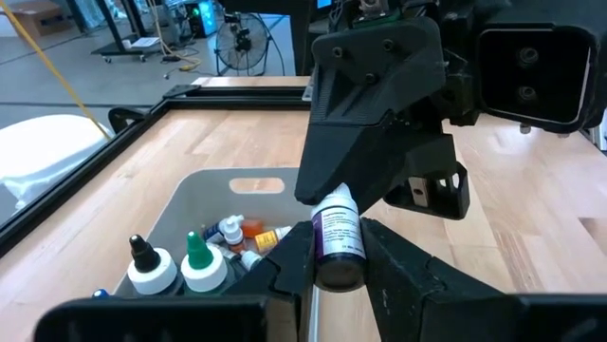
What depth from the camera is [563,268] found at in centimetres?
28.3

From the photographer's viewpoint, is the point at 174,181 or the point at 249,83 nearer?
the point at 174,181

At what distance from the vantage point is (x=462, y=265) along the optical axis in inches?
11.58

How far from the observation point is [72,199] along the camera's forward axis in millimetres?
421

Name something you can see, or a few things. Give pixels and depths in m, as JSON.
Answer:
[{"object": "small purple white-capped bottle", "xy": [339, 238], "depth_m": 0.097}, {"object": "white plastic tray", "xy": [204, 194], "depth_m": 0.321}]

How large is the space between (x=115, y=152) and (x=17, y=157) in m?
0.805

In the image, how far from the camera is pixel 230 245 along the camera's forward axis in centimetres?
30.5

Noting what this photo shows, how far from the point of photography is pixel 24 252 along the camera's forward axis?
0.350 m

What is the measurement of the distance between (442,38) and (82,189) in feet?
1.628

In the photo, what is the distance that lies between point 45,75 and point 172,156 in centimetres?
465.8

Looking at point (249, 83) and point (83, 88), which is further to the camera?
point (83, 88)

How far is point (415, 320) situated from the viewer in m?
0.063

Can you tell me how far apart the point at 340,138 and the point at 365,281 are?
0.187ft

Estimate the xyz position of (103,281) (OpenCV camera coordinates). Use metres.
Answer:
(-0.205, 0.109, 0.309)

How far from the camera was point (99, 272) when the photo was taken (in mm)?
320

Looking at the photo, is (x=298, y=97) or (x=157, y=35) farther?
(x=157, y=35)

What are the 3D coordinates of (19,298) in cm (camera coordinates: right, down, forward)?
(-28.3, 12.3, 30.1)

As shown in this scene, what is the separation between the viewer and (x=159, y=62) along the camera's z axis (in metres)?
3.895
